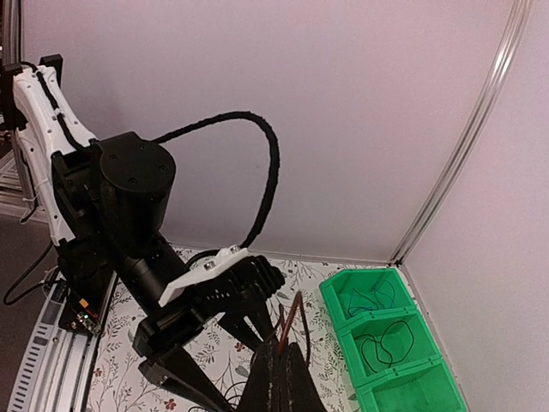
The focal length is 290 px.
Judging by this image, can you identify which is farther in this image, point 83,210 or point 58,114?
point 58,114

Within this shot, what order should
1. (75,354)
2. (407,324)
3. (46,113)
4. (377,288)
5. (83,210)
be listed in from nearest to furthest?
(83,210)
(46,113)
(75,354)
(407,324)
(377,288)

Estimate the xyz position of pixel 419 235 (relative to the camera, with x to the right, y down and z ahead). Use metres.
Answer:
(0.402, 0.089, 0.749)

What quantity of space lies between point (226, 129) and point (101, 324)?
0.439 meters

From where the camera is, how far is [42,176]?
0.336m

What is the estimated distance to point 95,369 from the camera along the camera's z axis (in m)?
0.359

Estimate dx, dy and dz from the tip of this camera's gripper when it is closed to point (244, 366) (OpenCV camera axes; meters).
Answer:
(-0.054, 0.227, 0.354)

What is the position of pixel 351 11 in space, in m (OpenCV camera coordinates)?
(0.136, -0.345, 0.435)

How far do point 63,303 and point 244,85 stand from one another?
535 millimetres

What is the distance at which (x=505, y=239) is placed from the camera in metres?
0.473

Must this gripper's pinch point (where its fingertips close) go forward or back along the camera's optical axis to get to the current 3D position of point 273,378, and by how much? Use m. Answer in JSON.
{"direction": "back", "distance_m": 0.023}

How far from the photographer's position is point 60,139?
0.242 m

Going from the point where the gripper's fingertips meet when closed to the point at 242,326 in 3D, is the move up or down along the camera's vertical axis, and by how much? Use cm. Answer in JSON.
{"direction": "down", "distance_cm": 6.5}

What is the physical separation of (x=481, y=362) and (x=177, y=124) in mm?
810

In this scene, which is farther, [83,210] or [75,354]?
[75,354]

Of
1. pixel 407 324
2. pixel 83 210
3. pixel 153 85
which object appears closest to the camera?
pixel 83 210

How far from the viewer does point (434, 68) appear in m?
0.504

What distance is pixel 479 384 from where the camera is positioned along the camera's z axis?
43.7cm

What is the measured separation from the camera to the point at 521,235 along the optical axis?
0.433m

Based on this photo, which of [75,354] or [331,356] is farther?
[331,356]

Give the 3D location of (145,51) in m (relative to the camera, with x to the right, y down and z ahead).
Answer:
(-0.236, -0.275, 0.445)

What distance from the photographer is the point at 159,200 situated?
0.189 metres

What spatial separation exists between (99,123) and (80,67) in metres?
0.125

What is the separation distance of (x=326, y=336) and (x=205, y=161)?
0.432 meters

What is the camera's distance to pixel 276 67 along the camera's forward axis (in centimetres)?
49.2

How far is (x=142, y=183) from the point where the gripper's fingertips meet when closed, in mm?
140

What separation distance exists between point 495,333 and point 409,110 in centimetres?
50.9
